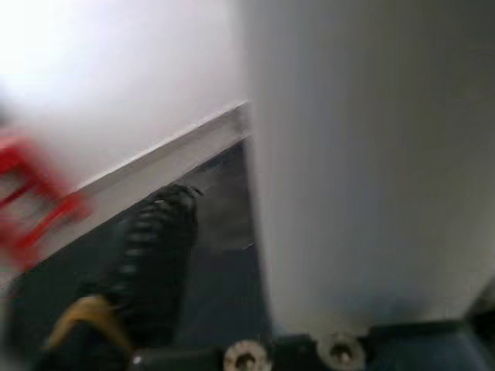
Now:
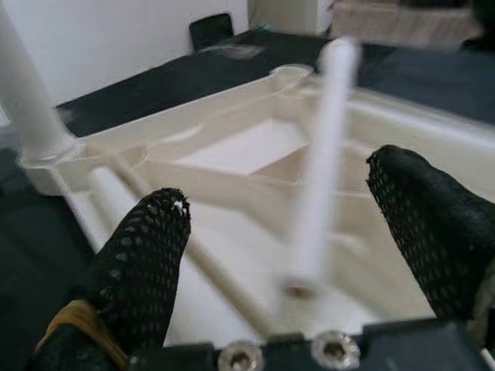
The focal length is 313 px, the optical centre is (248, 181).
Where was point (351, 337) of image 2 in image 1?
on the gripper
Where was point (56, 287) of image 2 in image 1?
out of view
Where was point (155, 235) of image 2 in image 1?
on the gripper
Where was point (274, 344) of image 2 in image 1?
on the gripper
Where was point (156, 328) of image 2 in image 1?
on the gripper
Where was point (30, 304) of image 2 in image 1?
out of view
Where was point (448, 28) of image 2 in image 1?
out of view
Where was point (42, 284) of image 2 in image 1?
out of view
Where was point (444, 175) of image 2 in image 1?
out of view
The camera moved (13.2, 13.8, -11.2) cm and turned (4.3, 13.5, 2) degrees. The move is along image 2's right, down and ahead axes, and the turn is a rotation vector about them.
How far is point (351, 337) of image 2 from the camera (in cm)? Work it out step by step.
In image 1: it moves with the camera, so can't triangulate
Depth ≈ 5.3 cm
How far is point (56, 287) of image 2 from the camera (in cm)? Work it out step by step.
In image 1: out of view, so can't triangulate
Depth ≈ 19.4 cm
